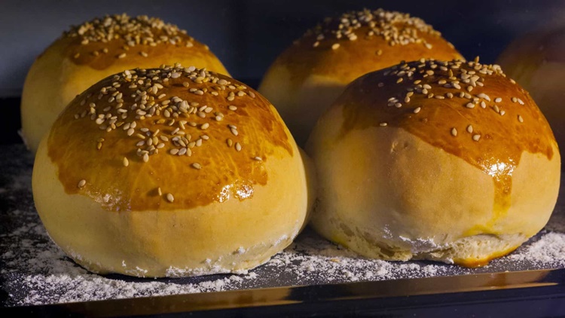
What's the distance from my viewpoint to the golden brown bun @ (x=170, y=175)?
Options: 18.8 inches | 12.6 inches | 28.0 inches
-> 12.6 inches
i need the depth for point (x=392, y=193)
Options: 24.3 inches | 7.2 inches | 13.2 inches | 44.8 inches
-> 13.2 inches
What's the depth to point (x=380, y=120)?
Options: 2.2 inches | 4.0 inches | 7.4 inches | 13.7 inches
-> 13.7 inches
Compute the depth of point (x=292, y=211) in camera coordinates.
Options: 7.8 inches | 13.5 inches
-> 13.5 inches
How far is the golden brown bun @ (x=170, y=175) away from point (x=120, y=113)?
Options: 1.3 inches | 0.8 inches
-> 1.3 inches
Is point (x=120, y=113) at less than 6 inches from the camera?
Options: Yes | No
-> No
